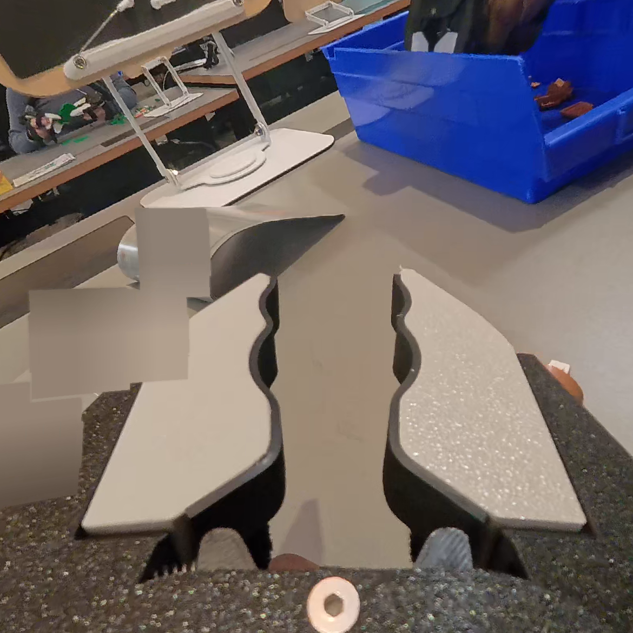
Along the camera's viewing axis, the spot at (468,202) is thirty-three centimetres out.
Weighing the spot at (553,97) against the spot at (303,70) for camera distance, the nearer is the spot at (553,97).
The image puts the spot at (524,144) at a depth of twenty-seven centimetres.
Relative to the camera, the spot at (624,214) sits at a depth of twenty-seven centimetres.
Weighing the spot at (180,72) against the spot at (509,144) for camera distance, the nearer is the spot at (509,144).
